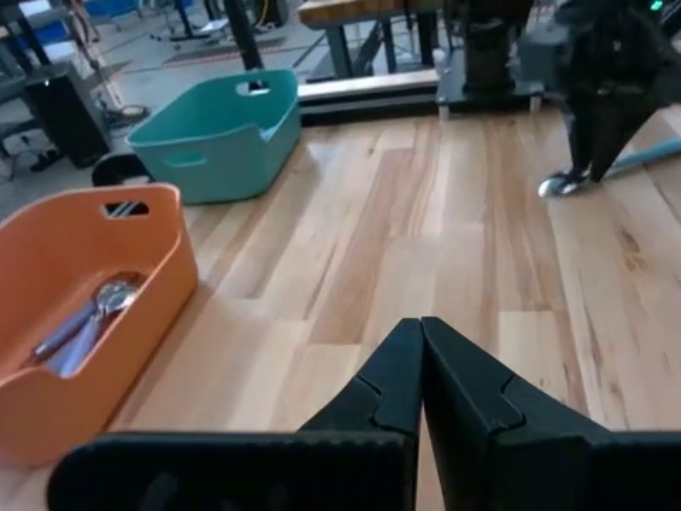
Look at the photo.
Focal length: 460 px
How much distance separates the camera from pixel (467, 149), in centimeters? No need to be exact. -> 48
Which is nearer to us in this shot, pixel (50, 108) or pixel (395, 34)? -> pixel (395, 34)
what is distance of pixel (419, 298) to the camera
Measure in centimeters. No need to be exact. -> 32
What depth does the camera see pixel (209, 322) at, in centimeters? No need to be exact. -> 35
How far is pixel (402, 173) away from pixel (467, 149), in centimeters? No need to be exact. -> 8
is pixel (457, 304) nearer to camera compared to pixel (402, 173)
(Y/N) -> Y
